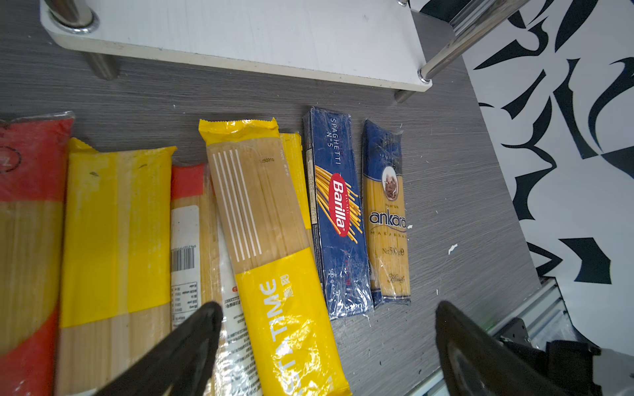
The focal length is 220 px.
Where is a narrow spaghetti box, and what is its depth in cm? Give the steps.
Pixel: (331, 169)
Opposite edges: (324, 110), (348, 315)
Size in the image = sqrt((348 - 324)**2 + (315 - 110)**2) = 206 px
True size ~ 26.4 cm
Depth = focal length * true size / size in the image = 220 * 26.4 / 206 = 28.2 cm
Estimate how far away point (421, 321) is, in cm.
35.7
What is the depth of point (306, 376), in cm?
21.8
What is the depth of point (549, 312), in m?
0.514
